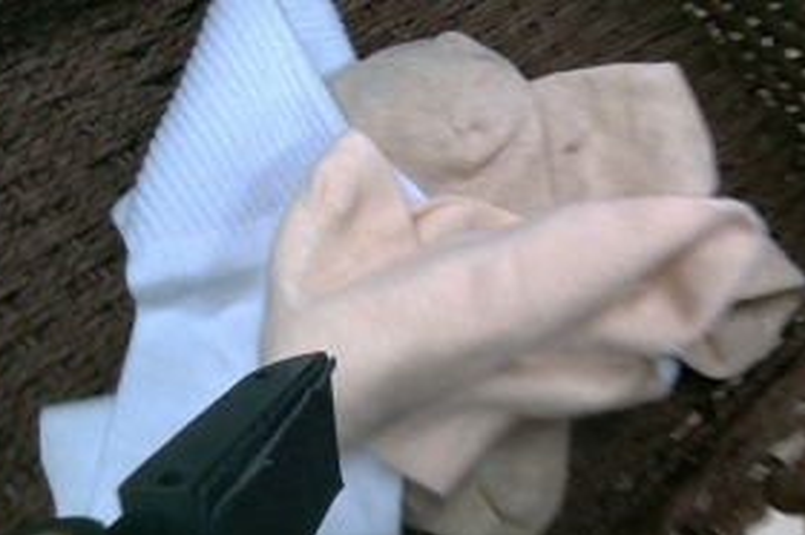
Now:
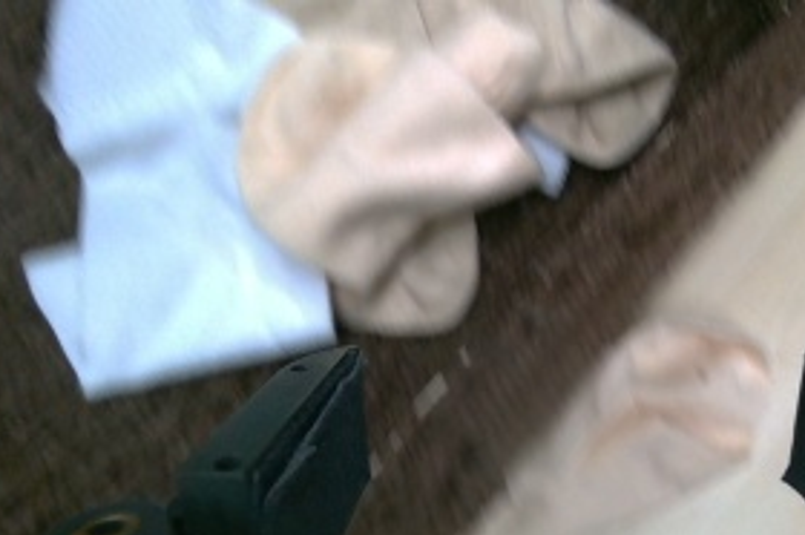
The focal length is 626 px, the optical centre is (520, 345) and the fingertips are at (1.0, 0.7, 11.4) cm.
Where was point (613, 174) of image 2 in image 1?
[720, 385]
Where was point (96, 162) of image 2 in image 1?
[157, 298]
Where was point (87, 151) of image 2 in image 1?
[151, 283]
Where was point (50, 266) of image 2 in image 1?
[72, 410]
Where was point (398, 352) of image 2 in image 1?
out of view
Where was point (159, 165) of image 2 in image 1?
[226, 307]
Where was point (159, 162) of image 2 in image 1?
[227, 304]
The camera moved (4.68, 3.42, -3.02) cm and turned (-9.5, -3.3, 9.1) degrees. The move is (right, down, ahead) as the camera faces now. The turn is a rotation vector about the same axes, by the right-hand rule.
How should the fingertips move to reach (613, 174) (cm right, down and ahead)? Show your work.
In image 1: (720, 385)
Lens distortion: small
With the camera's turn undone = (720, 385) rotated by (9.5, 3.3, -9.1) degrees = (758, 245)
Disparity in x = 758 − 613 = 145 px
Pixels from centre = 758 − 520 = 238 px
Depth = (focal length × move right − pixels from centre × move ahead) ÷ disparity = (626 × 4.68 − 238 × (-3.02)) ÷ 145 = (2929.68 − (-718.76)) ÷ 145 = 3648.44 ÷ 145 = 25.2 cm
Right of the camera = (x − centre x) × depth ÷ focal length = (613 − 520) × 25.2 ÷ 626 = 3.7 cm
Down from the camera = (y − centre y) × depth ÷ focal length = (174 − 345) × 25.2 ÷ 626 = -6.9 cm
From the fingertips = (right, down, depth) − fingertips = (3.7, -6.9, 25.2) − (1.0, 0.7, 11.4) = (2.7, -7.6, 13.8) cm
Between the fingers? no
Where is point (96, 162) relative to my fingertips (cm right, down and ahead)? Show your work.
In image 1: (157, 298)
Lens distortion: small
With the camera's turn undone = (157, 298) rotated by (9.5, 3.3, -9.1) degrees = (187, 250)
Disparity in x = 187 − 96 = 91 px
Pixels from centre = 187 − 520 = -333 px
Depth = (focal length × move right − pixels from centre × move ahead) ÷ disparity = (626 × 4.68 − (-333) × (-3.02)) ÷ 91 = (2929.68 − 1005.66) ÷ 91 = 1924.02 ÷ 91 = 21.1 cm
Right of the camera ≈ -14.5 cm
Down from the camera ≈ -6.2 cm
From the fingertips = (right, down, depth) − fingertips = (-14.5, -6.2, 21.1) − (1.0, 0.7, 11.4) = (-15.5, -6.9, 9.7) cm
Between the fingers? no
